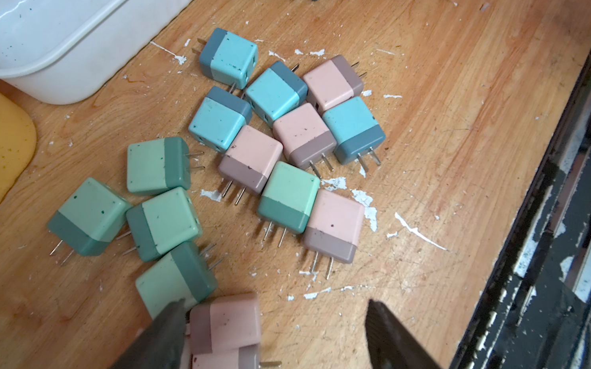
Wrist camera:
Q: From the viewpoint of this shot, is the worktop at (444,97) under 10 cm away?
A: No.
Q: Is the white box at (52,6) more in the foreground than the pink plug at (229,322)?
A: No.
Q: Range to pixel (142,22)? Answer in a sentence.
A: It's about 22.6 cm away.
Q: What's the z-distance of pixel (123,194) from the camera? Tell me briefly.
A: 22.5 cm or so.
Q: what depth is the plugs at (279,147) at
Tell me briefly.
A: Approximately 22.6 cm.
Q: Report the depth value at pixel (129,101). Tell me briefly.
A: About 24.5 cm.
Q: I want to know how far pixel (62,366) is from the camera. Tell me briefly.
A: Maybe 19.5 cm.
